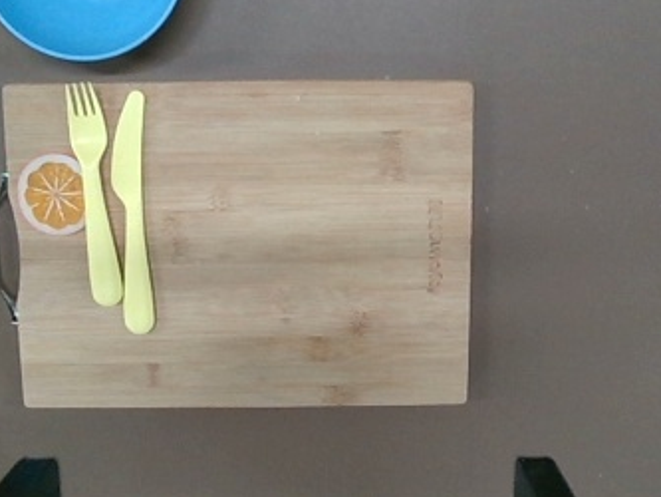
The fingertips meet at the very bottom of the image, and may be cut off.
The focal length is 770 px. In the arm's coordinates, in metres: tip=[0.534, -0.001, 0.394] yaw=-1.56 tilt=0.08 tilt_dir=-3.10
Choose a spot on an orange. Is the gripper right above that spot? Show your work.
Orange: at (50, 185)
Where the gripper would land: (322, 178)
Gap right in the image ≈ -0.192 m
Gap up in the image ≈ 0.000 m
Image right, in the arm's axes = (cos(yaw), sin(yaw)) = (cos(-1.56), sin(-1.56)) = (0.011, -1.000)
Image up, in the arm's axes = (-sin(yaw), cos(yaw)) = (1.000, 0.011)
Move = gap right × image right + gap up × image up = -0.192 × (0.011, -1.000) + 0.000 × (1.000, 0.011) = (-0.002, 0.192) m
New position = tip + move = (0.534, -0.001) + (-0.002, 0.192) = (0.532, 0.191) m
Distance to move = √((-0.002)² + 0.192²) = 0.192 m
Lined up (within 0.02 m)? 0.192 ≥ 0.02, so no
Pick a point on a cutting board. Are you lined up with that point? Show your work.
Cutting board: at (312, 203)
Where the gripper would land: (322, 178)
Gap right in the image ≈ -0.007 m
Gap up in the image ≈ -0.018 m
Image right, in the arm's axes = (cos(yaw), sin(yaw)) = (cos(-1.56), sin(-1.56)) = (0.011, -1.000)
Image up, in the arm's axes = (-sin(yaw), cos(yaw)) = (1.000, 0.011)
Move = gap right × image right + gap up × image up = -0.007 × (0.011, -1.000) + (-0.018) × (1.000, 0.011) = (-0.018, 0.007) m
New position = tip + move = (0.534, -0.001) + (-0.018, 0.007) = (0.516, 0.006) m
Distance to move = √((-0.018)² + 0.007²) = 0.019 m
Lined up (within 0.02 m)? 0.019 < 0.02, so yes
